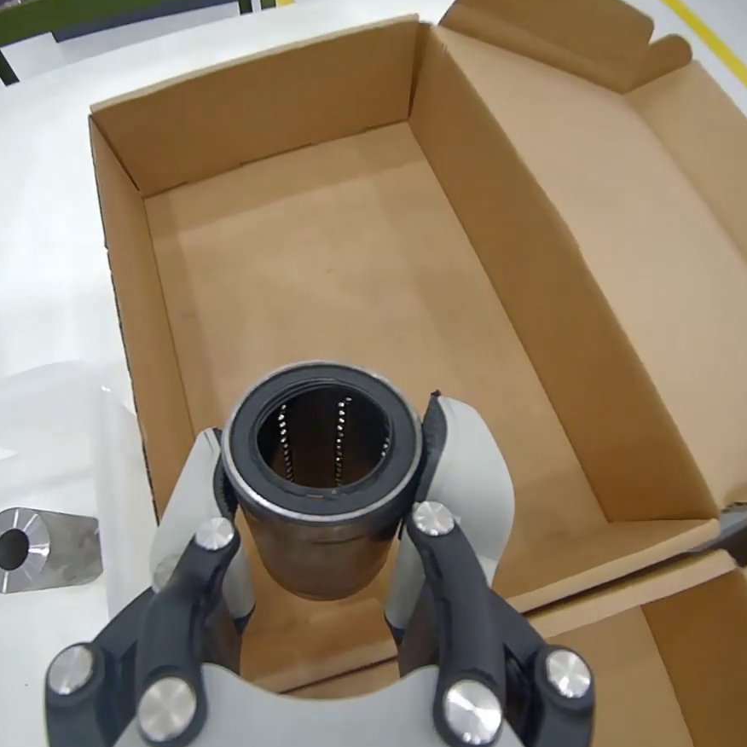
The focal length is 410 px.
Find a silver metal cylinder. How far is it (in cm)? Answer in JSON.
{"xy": [24, 550], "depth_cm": 17.8}
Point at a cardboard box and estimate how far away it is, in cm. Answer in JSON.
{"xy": [373, 197], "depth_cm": 27.3}
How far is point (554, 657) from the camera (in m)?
0.068
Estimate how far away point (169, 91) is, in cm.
22.9
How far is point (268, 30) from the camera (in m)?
0.332
